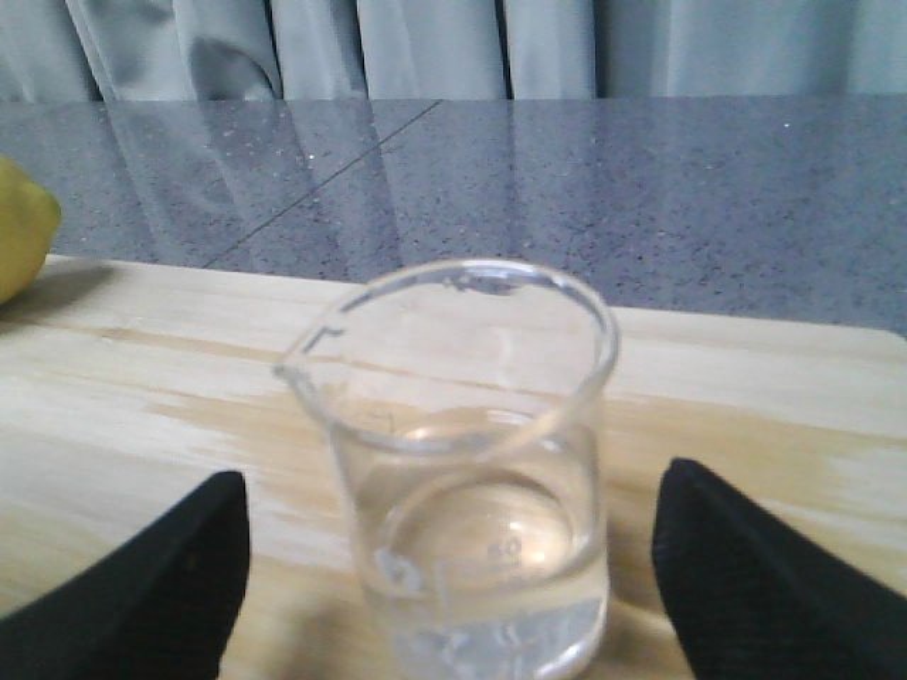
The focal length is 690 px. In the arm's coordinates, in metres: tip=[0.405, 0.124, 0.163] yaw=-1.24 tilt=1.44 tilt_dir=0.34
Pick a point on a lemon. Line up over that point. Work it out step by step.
Lemon: pixel (30, 208)
Going straight down, the gripper lands at: (474, 581)
Error right in the picture ≈ -0.149 m
Error up in the picture ≈ 0.154 m
Picture right, in the arm's axes = (cos(yaw), sin(yaw)) = (cos(-1.24), sin(-1.24)) = (0.325, -0.946)
Picture up, in the arm's axes = (-sin(yaw), cos(yaw)) = (0.946, 0.325)
Move = error right × picture right + error up × picture up = -0.149 × (0.325, -0.946) + 0.154 × (0.946, 0.325) = (0.097, 0.191) m
Target = tip + move = (0.405, 0.124) + (0.097, 0.191) = (0.502, 0.315) m
Length of the move = √(0.097² + 0.191²) = 0.214 m
Lined up to begin with (within 0.02 m)? 0.214 ≥ 0.02, so no
